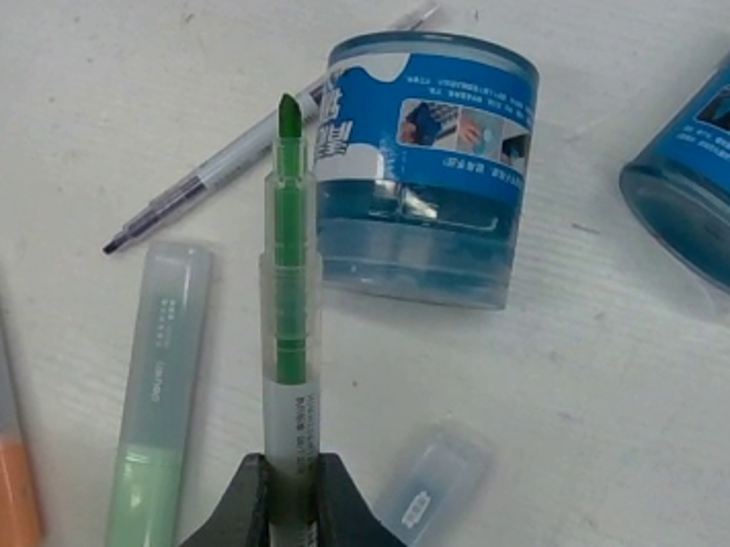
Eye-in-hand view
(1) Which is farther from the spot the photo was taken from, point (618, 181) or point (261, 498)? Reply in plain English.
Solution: The more distant is point (618, 181).
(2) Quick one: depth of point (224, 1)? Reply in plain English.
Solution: Estimated at 297 millimeters.
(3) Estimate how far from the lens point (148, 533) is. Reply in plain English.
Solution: The camera is 270 millimeters from point (148, 533).
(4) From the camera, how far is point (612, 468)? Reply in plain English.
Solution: 272 millimeters, roughly.
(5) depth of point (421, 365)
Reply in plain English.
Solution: Point (421, 365) sits about 281 millimeters away.
